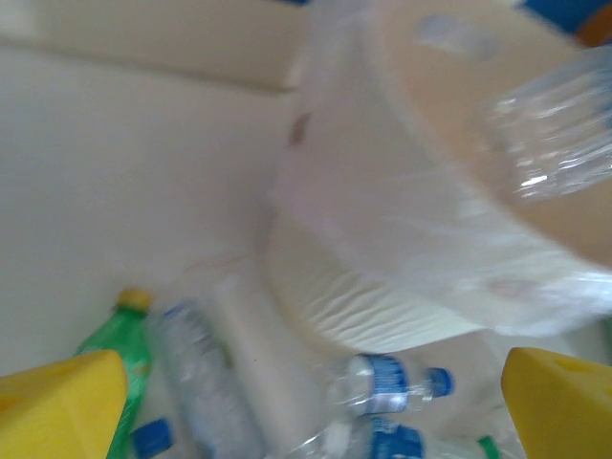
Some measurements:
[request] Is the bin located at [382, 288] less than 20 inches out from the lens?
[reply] yes
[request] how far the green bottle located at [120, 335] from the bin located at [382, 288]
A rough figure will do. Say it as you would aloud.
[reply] nine inches
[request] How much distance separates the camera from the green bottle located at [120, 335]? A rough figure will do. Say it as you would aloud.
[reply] twelve inches
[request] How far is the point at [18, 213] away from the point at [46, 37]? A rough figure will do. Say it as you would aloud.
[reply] eleven inches
